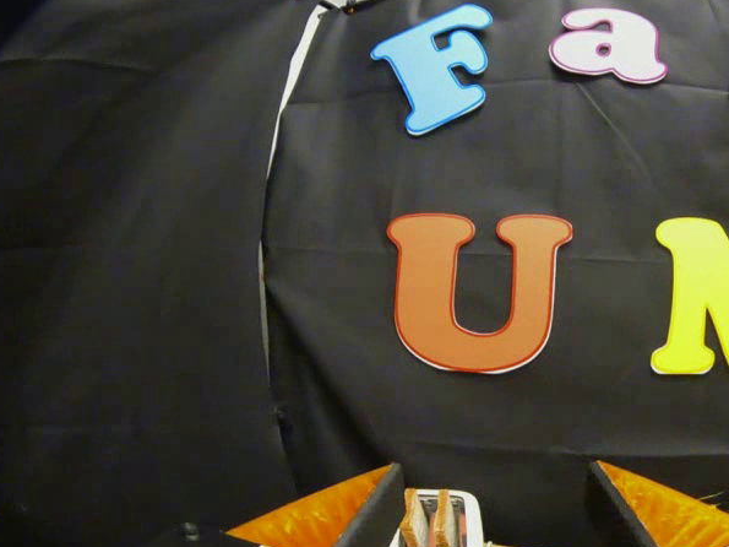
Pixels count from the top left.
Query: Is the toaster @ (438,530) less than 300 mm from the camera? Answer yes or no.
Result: no
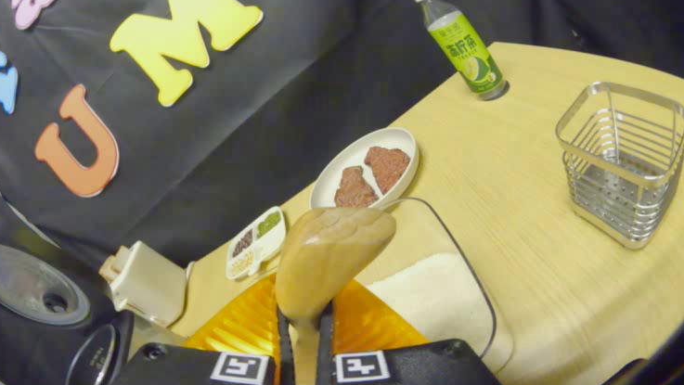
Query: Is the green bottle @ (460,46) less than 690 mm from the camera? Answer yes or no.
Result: yes
